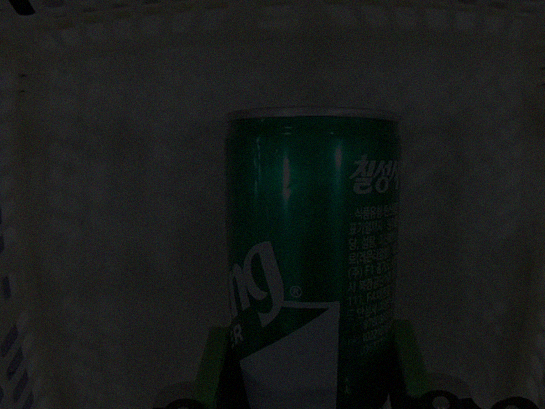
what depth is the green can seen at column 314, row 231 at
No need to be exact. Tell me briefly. Around 11 cm.
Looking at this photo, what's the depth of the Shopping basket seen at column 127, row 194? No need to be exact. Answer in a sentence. Its depth is about 19 cm.
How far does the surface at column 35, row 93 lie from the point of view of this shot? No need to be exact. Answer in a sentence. The depth is 18 cm.
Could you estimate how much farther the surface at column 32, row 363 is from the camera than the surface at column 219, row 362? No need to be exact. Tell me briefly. Looks like 6 cm.
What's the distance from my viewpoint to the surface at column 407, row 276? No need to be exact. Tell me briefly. Around 19 cm.
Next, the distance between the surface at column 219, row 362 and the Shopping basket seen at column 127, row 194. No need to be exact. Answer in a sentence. My estimate is 10 cm.
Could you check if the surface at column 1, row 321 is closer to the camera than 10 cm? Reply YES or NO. NO
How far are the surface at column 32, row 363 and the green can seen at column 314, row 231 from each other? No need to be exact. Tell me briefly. Roughly 16 cm.
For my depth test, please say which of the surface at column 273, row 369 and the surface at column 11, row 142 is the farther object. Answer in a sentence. The surface at column 11, row 142 lies farther out.
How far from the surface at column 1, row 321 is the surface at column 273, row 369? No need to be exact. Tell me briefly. Best guess: 12 cm.
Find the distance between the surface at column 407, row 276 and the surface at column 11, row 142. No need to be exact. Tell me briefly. Roughly 18 cm.
